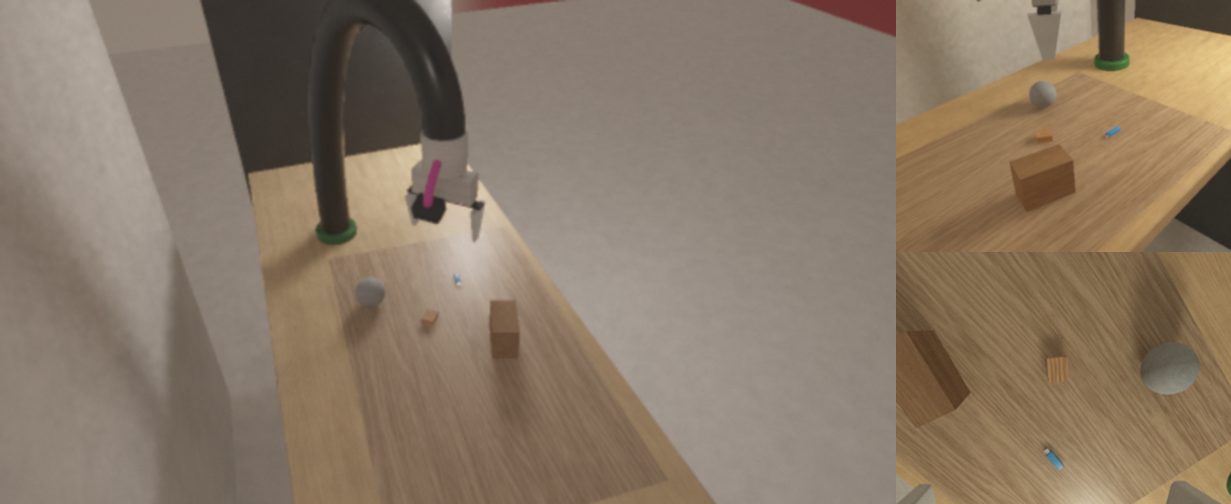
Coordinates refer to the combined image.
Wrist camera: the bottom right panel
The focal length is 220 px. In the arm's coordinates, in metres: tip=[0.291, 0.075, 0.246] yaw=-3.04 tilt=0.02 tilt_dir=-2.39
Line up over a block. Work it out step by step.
Block: pixel (1057, 368)
Spot straight below the gripper: (1036, 389)
Offset right in the image ≈ 0.023 m
Offset up in the image ≈ 0.028 m
Image right, in the arm's axes = (cos(yaw), sin(yaw)) = (cos(-3.04), sin(-3.04)) = (-0.995, -0.101)
Image up, in the arm's axes = (-sin(yaw), cos(yaw)) = (0.101, -0.995)
Move = offset right * image right + offset up * image up = 0.023 * (-0.995, -0.101) + 0.028 * (0.101, -0.995) = (-0.020, -0.030) m
Target = tip + move = (0.291, 0.075) + (-0.020, -0.030) = (0.271, 0.045) m
Distance to move = sqrt((-0.020)^2 + (-0.030)^2) = 0.036 m
Lined up before moving (within 0.02 m)? 0.036 >= 0.02, so no
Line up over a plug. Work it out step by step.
Plug: pixel (1053, 458)
Spot straight below the gripper: (1036, 389)
Offset right in the image ≈ 0.024 m
Offset up in the image ≈ -0.096 m
Image right, in the arm's axes = (cos(yaw), sin(yaw)) = (cos(-3.04), sin(-3.04)) = (-0.995, -0.101)
Image up, in the arm's axes = (-sin(yaw), cos(yaw)) = (0.101, -0.995)
Move = offset right * image right + offset up * image up = 0.024 * (-0.995, -0.101) + (-0.096) * (0.101, -0.995) = (-0.034, 0.093) m
Target = tip + move = (0.291, 0.075) + (-0.034, 0.093) = (0.257, 0.168) m
Distance to move = sqrt((-0.034)^2 + 0.093^2) = 0.099 m
Lined up before moving (within 0.02 m)? 0.099 >= 0.02, so no
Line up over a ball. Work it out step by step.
Ball: pixel (1170, 367)
Spot straight below the gripper: (1036, 389)
Offset right in the image ≈ 0.131 m
Offset up in the image ≈ 0.036 m
Image right, in the arm's axes = (cos(yaw), sin(yaw)) = (cos(-3.04), sin(-3.04)) = (-0.995, -0.101)
Image up, in the arm's axes = (-sin(yaw), cos(yaw)) = (0.101, -0.995)
Move = offset right * image right + offset up * image up = 0.131 * (-0.995, -0.101) + 0.036 * (0.101, -0.995) = (-0.127, -0.049) m
Target = tip + move = (0.291, 0.075) + (-0.127, -0.049) = (0.164, 0.026) m
Distance to move = sqrt((-0.127)^2 + (-0.049)^2) = 0.136 m
Lined up before moving (within 0.02 m)? 0.136 >= 0.02, so no
